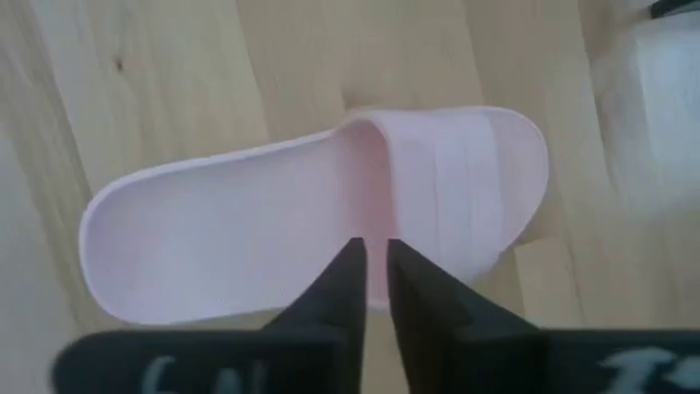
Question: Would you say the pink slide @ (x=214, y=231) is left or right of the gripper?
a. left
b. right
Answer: a. left

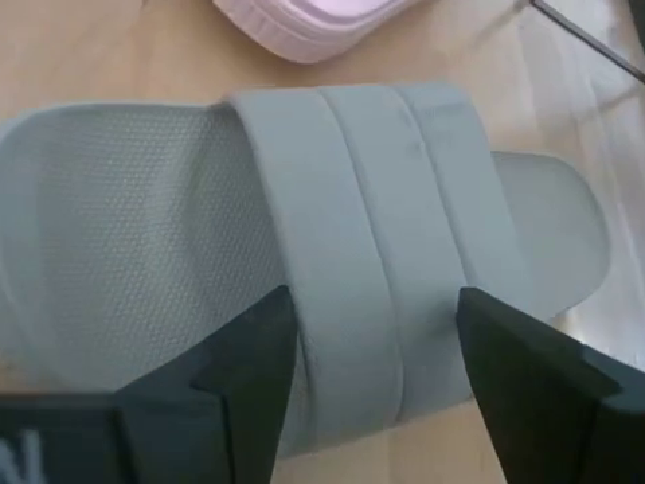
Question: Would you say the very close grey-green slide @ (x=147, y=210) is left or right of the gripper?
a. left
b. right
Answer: a. left

